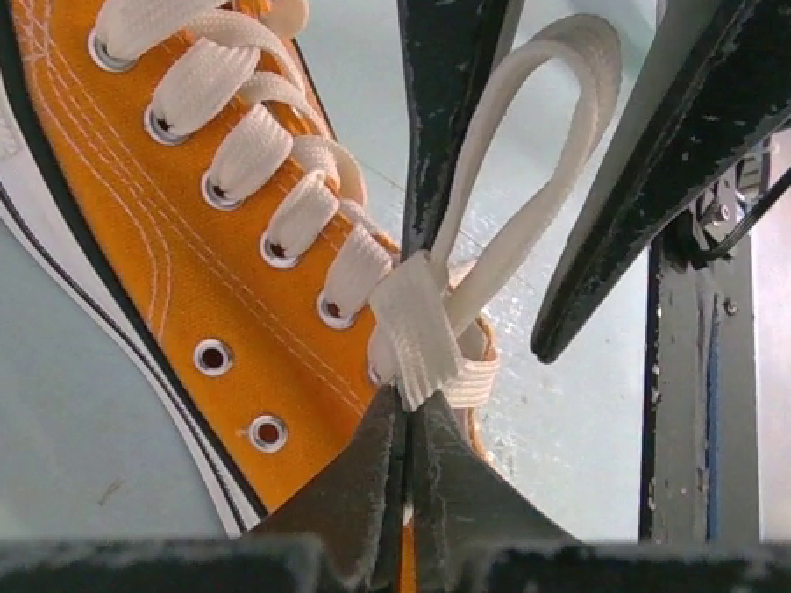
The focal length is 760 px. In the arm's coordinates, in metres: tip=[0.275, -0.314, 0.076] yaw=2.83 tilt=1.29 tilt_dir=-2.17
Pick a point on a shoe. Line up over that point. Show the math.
Shoe: at (104, 21)
Spot straight below the gripper: (339, 411)
Offset right in the picture ≈ -0.060 m
Offset up in the picture ≈ 0.067 m
Picture right, in the arm's axes = (cos(yaw), sin(yaw)) = (cos(2.83), sin(2.83)) = (-0.952, 0.307)
Picture up, in the arm's axes = (-sin(yaw), cos(yaw)) = (-0.307, -0.952)
Move = offset right × picture right + offset up × picture up = -0.060 × (-0.952, 0.307) + 0.067 × (-0.307, -0.952) = (0.037, -0.082) m
New position = tip + move = (0.275, -0.314) + (0.037, -0.082) = (0.312, -0.396) m
Distance to move = √(0.037² + (-0.082)²) = 0.090 m
Lined up to begin with (within 0.02 m)? 0.090 ≥ 0.02, so no
